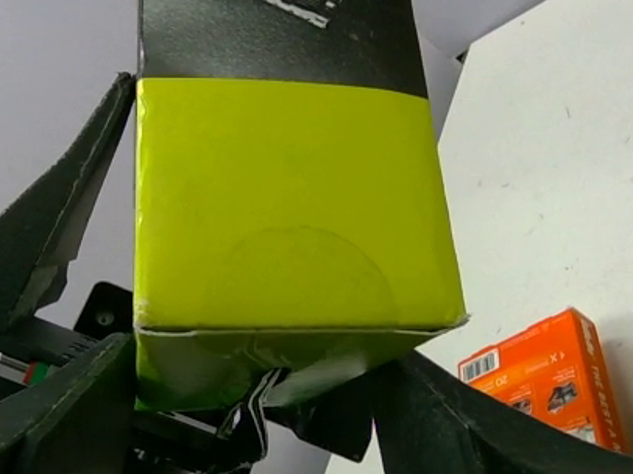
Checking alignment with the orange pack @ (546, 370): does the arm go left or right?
I'm going with right.
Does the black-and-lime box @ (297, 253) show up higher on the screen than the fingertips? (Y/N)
Y.
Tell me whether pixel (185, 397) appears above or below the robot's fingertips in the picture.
Pixel (185, 397) appears below the robot's fingertips in the picture.
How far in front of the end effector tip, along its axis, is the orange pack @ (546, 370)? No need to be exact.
The orange pack @ (546, 370) is 12 cm ahead.
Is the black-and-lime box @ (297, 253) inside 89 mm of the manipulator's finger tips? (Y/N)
Y
